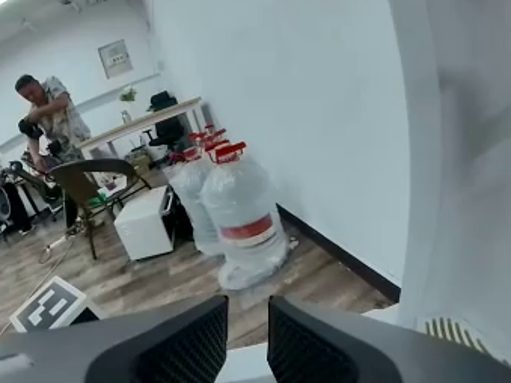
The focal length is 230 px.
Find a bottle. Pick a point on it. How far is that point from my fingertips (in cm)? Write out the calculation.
Where the fingertips would meet: pixel (236, 294), depth ≈ 10.7 cm
Bottle: pixel (237, 192), depth ≈ 75.3 cm
Forward = object depth − fingertip depth = 75.3 − 10.7 = 64.6 cm
Right of the fingertips ≈ -3.7 cm
Down from the fingertips ≈ -3.7 cm
Straight-line distance = √(forward² + right² + down²) = √(64.6² + (-3.7)² + (-3.7)²) = 64.8 cm
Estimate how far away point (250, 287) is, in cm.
82.0
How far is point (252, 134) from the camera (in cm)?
110.8
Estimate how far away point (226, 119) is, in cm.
140.3
